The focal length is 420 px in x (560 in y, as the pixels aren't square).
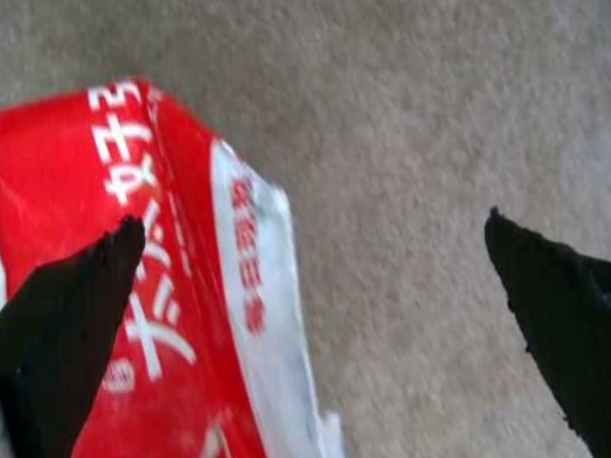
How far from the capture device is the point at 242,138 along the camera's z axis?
18.8cm

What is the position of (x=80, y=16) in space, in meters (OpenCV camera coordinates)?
(-0.090, -0.064, 0.165)

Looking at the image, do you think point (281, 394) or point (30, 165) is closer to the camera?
point (281, 394)

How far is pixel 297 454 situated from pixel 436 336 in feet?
0.422

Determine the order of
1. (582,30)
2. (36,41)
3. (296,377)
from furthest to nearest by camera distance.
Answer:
(582,30) → (36,41) → (296,377)

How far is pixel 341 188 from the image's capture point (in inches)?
8.15

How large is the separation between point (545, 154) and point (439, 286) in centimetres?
12.8

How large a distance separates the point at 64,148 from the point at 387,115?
0.523ft

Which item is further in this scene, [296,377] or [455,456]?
[455,456]

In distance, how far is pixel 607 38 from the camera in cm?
36.0

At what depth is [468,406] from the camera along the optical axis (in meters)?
0.215

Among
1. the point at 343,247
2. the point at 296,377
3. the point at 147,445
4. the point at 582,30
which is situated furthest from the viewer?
the point at 582,30

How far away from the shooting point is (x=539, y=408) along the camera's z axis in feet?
0.777

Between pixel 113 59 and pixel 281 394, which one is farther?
pixel 113 59

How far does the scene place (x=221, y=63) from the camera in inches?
7.50

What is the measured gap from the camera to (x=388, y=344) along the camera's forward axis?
0.661ft

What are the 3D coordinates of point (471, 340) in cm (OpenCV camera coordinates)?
(8.8, 4.4, 22.5)

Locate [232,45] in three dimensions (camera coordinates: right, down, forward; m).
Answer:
(-0.034, -0.064, 0.195)

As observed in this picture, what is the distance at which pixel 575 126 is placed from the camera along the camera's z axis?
312 millimetres

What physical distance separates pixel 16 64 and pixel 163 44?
56mm

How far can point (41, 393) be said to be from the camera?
71 millimetres

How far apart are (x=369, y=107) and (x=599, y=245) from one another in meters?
0.188

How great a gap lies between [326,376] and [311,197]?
0.062 m
